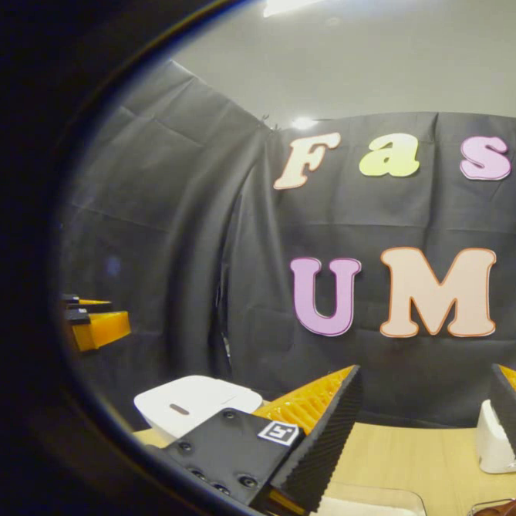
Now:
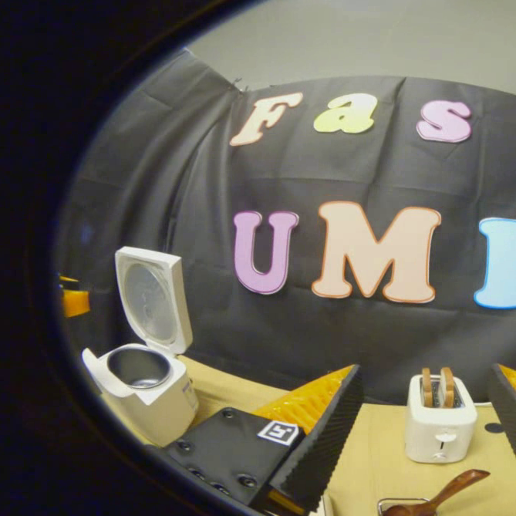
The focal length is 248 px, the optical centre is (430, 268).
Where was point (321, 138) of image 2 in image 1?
[369, 182]
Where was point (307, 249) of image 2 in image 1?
[372, 294]
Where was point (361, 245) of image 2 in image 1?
[425, 288]
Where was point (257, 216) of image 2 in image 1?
[316, 262]
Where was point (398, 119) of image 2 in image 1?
[441, 159]
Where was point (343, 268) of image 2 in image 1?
[409, 310]
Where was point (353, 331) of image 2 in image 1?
[421, 366]
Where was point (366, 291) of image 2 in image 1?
[432, 330]
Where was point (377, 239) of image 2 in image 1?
[439, 281]
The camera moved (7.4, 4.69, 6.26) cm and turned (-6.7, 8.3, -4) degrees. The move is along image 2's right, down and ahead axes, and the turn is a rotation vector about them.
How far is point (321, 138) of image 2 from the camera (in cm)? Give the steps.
Match in image 1: (369, 182)
Lens distortion: too large to triangulate
Depth ≈ 69.4 cm
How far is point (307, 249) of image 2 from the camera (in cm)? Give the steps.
Match in image 1: (372, 294)
Lens distortion: too large to triangulate
Depth ≈ 69.4 cm
